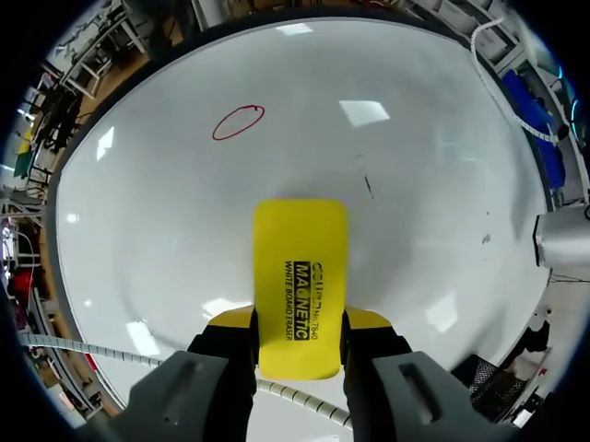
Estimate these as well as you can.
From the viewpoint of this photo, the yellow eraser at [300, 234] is 3.7 in away.
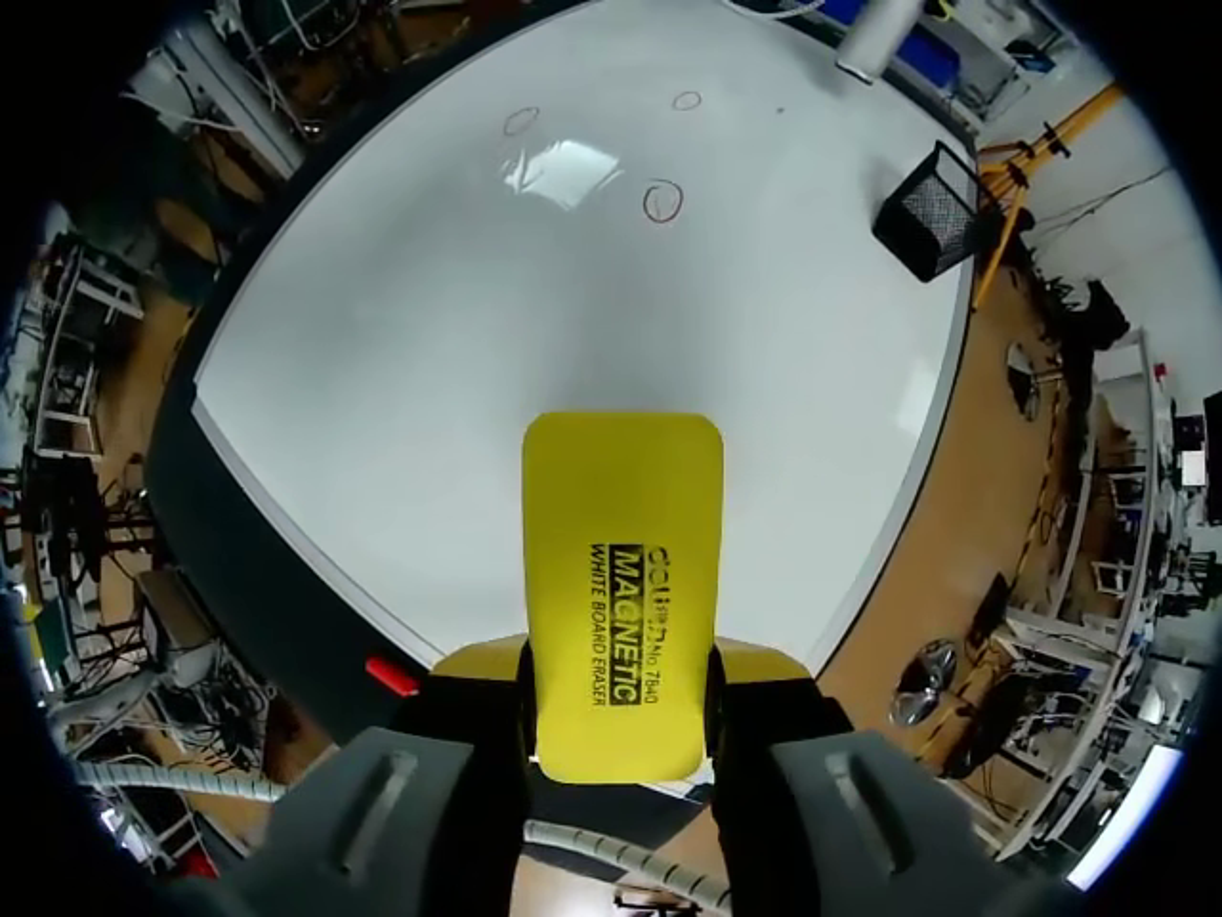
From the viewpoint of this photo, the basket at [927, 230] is 9.7 in away.
